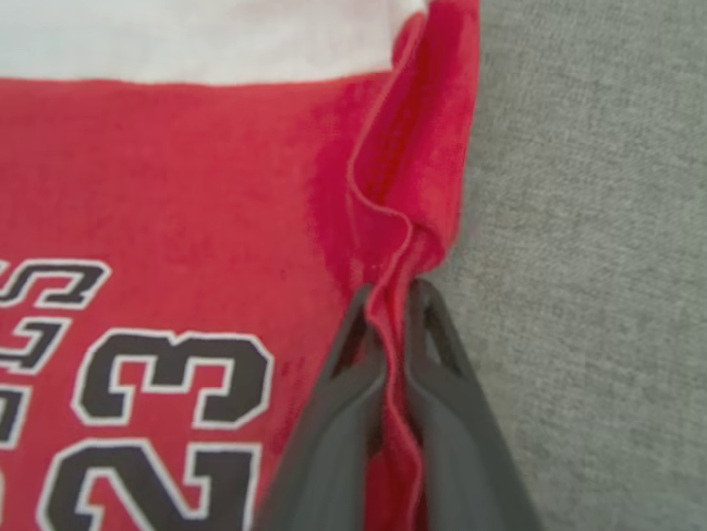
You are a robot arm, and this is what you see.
The range from the camera to point <623, 308> is 4in.
In this image, the depth of point <497, 192> is roughly 4in.
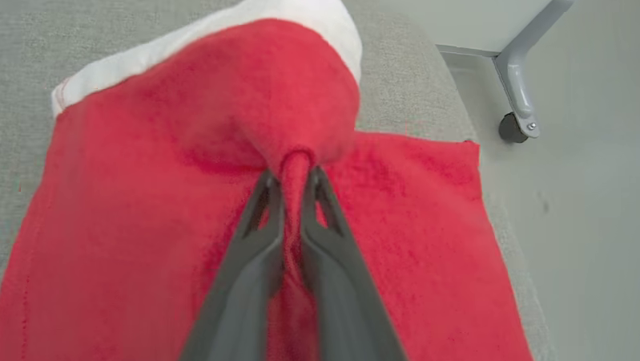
The range from the camera to point <37, 46> is 8in.
In this image, the depth of point <491, 28> is roughly 32in.
